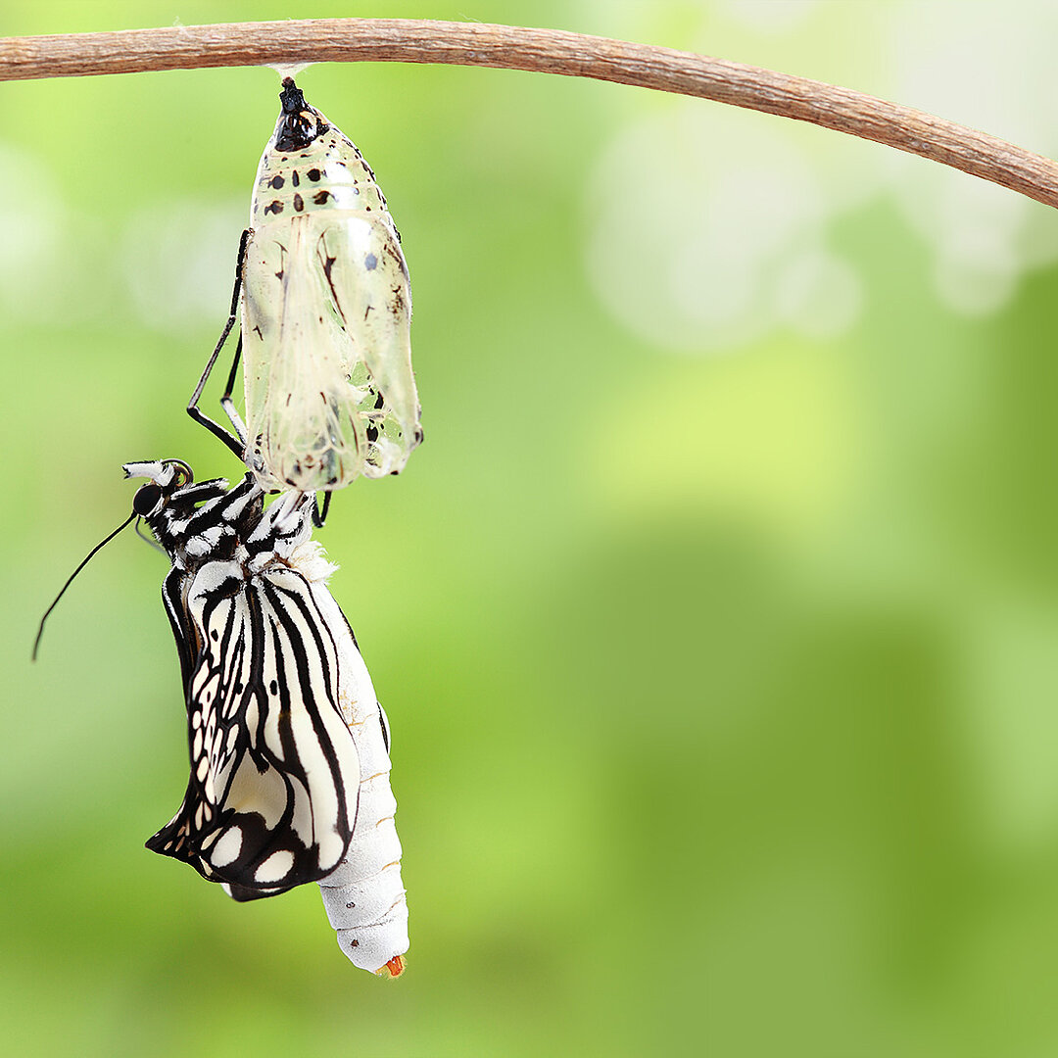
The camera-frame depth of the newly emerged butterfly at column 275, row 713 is 9.1 cm.
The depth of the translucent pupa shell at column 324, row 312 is 8.0 cm.
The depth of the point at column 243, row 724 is 9.2 cm.
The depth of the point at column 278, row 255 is 7.9 cm.
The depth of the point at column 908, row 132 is 7.8 cm.
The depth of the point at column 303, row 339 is 8.0 cm.
